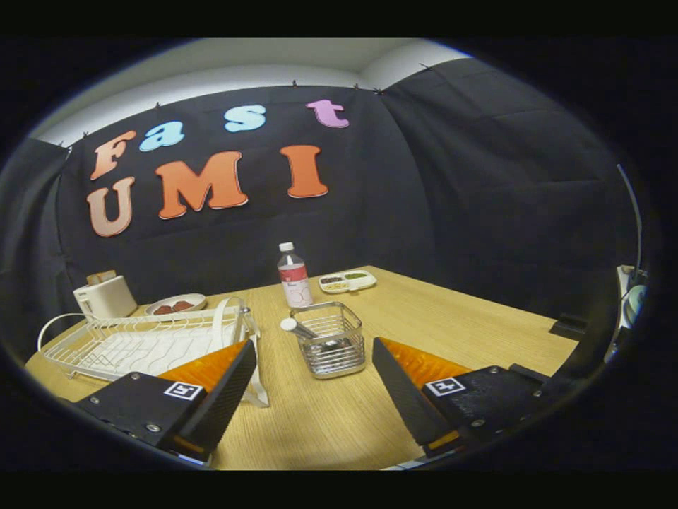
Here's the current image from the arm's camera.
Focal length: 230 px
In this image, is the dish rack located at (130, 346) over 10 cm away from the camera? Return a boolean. True
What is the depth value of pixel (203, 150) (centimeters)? 67.7
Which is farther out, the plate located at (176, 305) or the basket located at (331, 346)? plate
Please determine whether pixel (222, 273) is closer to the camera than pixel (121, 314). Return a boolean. False
